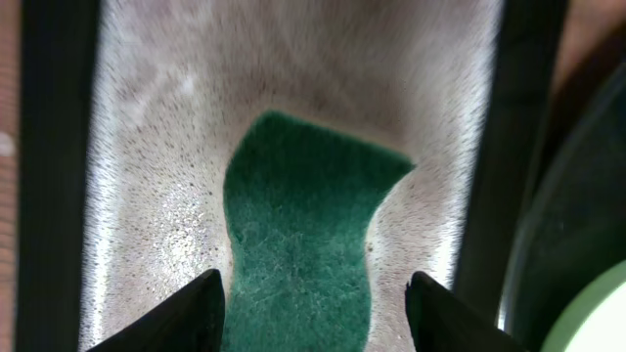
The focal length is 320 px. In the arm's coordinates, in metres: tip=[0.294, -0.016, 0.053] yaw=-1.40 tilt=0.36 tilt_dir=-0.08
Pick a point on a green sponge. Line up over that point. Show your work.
Green sponge: pixel (311, 179)
Where the gripper would land: (304, 247)
Error right in the image ≈ 0.002 m
Error up in the image ≈ 0.028 m
Image right, in the arm's axes = (cos(yaw), sin(yaw)) = (cos(-1.40), sin(-1.40)) = (0.170, -0.985)
Image up, in the arm's axes = (-sin(yaw), cos(yaw)) = (0.985, 0.170)
Move = error right × image right + error up × image up = 0.002 × (0.170, -0.985) + 0.028 × (0.985, 0.170) = (0.028, 0.003) m
Goal = tip + move = (0.294, -0.016) + (0.028, 0.003) = (0.322, -0.013) m
Length of the move = √(0.028² + 0.003²) = 0.028 m
Lined up to begin with (within 0.02 m)? 0.028 ≥ 0.02, so no
